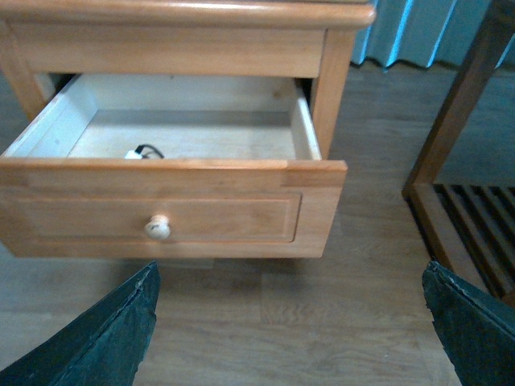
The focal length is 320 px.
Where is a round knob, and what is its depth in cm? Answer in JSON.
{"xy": [158, 229], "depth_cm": 31.6}
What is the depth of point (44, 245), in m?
0.362
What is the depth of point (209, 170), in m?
0.288
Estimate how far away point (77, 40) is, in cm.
38.1
